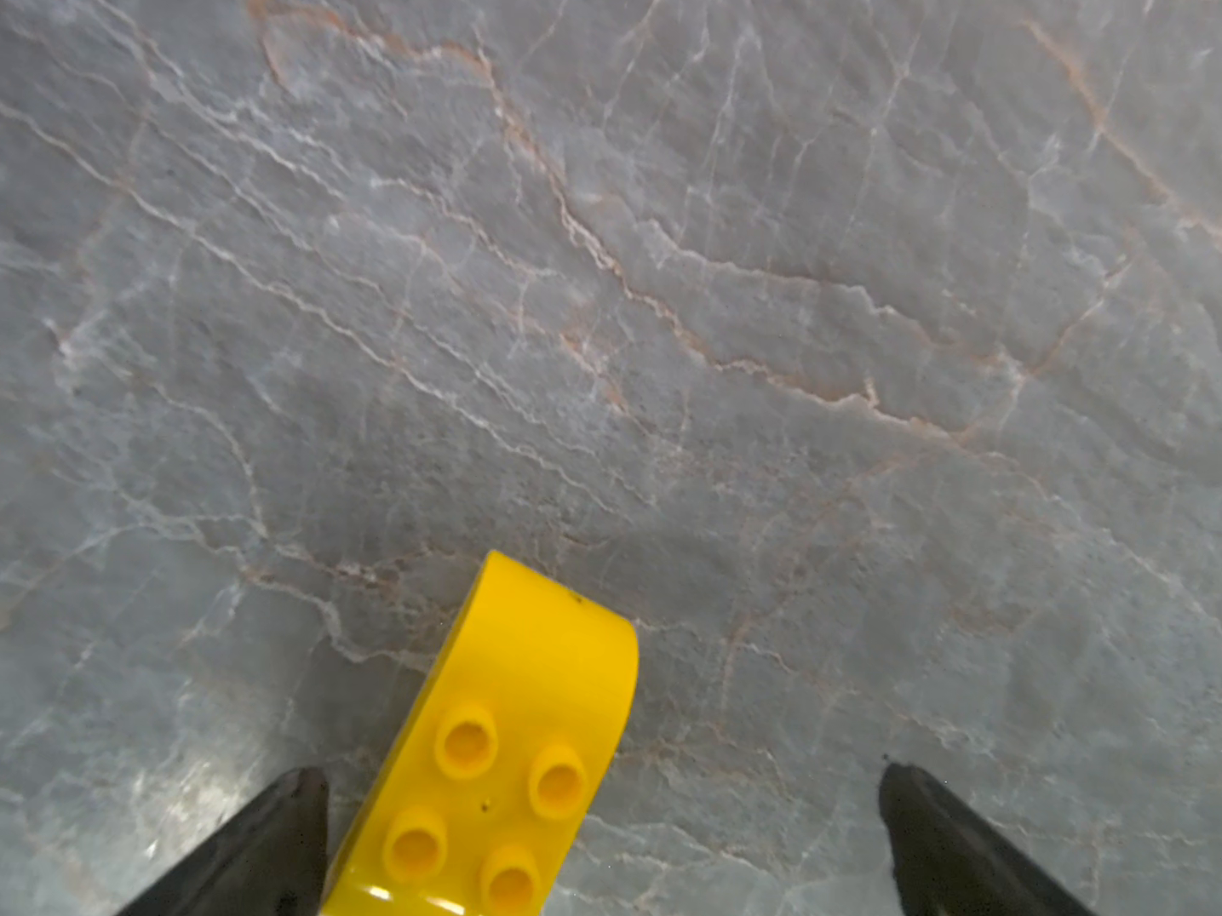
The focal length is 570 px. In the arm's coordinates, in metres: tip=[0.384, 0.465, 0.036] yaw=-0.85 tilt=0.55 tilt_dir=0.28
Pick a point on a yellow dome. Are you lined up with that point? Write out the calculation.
Yellow dome: at (506, 759)
Going straight down, the gripper lands at: (610, 799)
Offset right in the image ≈ -0.017 m
Offset up in the image ≈ 0.007 m
Image right, in the arm's axes = (cos(yaw), sin(yaw)) = (cos(-0.85), sin(-0.85)) = (0.660, -0.751)
Image up, in the arm's axes = (-sin(yaw), cos(yaw)) = (0.751, 0.660)
Move = offset right × image right + offset up × image up = -0.017 × (0.660, -0.751) + 0.007 × (0.751, 0.660) = (-0.006, 0.017) m
Target = tip + move = (0.384, 0.465) + (-0.006, 0.017) = (0.378, 0.482) m
Distance to move = √((-0.006)² + 0.017²) = 0.018 m
Lined up (within 0.02 m)? 0.018 < 0.02, so yes
